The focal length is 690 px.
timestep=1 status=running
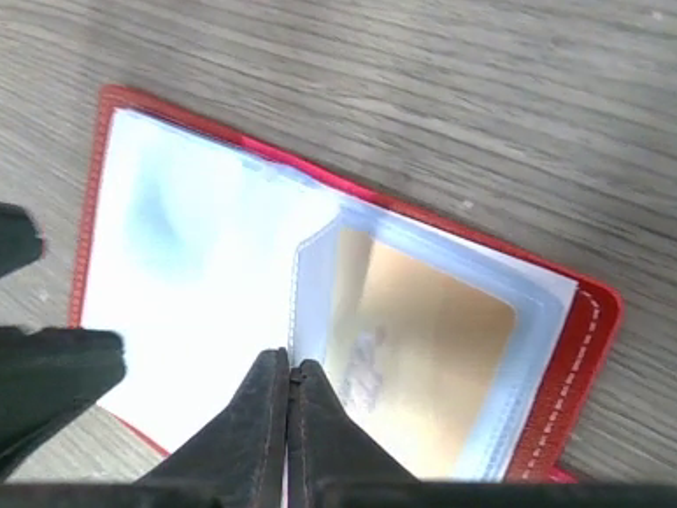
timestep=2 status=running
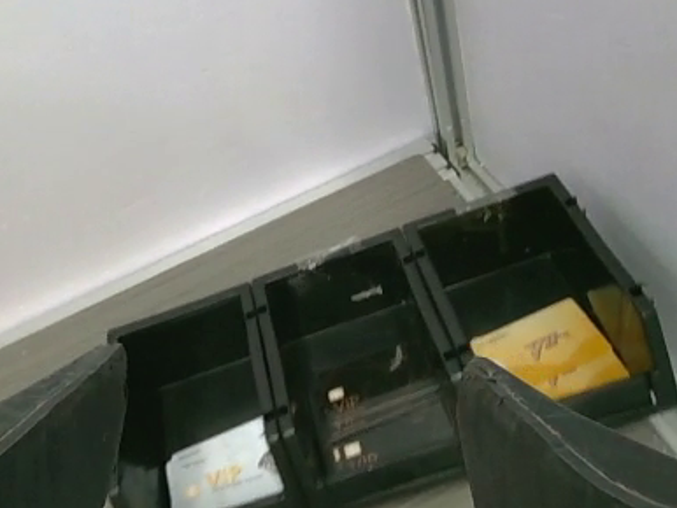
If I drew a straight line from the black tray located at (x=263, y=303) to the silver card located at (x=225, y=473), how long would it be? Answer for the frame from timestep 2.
around 127 millimetres
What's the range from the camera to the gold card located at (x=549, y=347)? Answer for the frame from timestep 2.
around 497 millimetres
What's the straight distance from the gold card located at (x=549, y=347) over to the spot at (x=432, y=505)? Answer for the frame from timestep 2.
around 141 millimetres
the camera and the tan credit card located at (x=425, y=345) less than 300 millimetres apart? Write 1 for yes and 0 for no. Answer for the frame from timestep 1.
1
